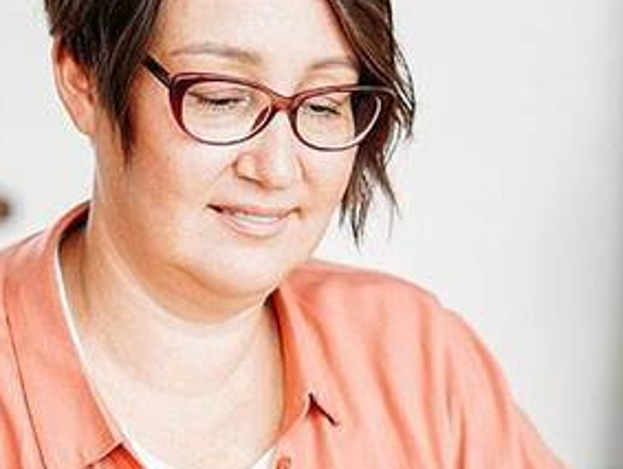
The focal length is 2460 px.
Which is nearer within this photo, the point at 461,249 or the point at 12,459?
the point at 12,459

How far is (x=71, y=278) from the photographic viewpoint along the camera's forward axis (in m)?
2.02

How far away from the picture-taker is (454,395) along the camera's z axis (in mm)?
2105

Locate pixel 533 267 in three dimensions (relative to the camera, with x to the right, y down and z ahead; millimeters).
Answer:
(449, 67, 4998)

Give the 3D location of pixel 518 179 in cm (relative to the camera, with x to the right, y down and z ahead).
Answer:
(41, -11, 493)

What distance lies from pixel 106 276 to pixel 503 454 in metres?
0.38

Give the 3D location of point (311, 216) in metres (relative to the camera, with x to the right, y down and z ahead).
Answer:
(0.00, -0.01, 1.93)

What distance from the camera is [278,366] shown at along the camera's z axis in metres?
2.09

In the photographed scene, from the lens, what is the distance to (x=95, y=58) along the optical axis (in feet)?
6.31

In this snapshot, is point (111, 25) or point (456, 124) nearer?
point (111, 25)

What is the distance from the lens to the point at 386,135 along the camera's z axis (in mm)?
2011

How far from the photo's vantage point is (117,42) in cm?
189

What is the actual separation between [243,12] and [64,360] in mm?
319

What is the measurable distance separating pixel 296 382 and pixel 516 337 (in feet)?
9.87

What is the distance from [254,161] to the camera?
1.87m

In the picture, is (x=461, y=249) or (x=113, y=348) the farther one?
(x=461, y=249)

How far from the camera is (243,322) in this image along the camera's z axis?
203cm

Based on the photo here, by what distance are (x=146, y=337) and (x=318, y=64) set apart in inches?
10.9

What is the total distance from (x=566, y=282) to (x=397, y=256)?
41cm

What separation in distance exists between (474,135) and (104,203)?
9.59 ft

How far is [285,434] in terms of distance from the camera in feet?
6.61
